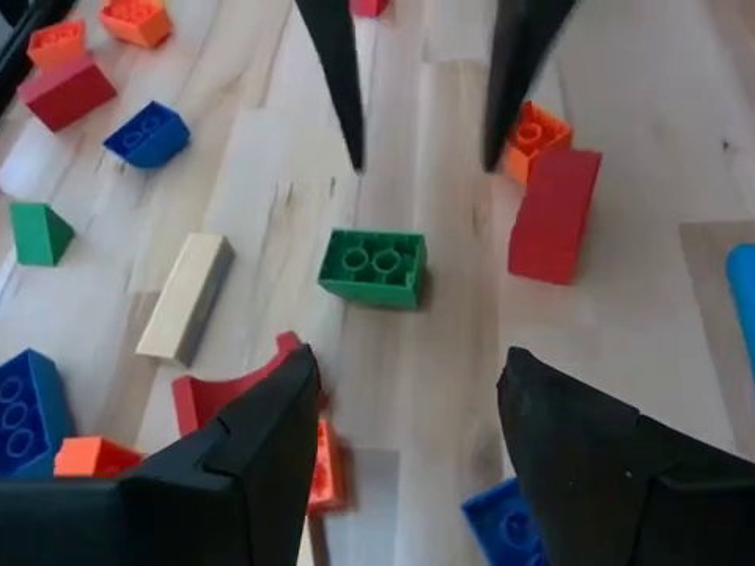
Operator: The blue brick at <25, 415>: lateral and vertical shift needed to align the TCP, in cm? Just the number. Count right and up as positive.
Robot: (-17.2, -8.6)
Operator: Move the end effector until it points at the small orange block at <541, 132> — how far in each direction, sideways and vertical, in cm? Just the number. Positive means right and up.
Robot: (8.5, 4.1)
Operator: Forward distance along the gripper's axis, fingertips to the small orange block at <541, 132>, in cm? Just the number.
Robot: 18.5
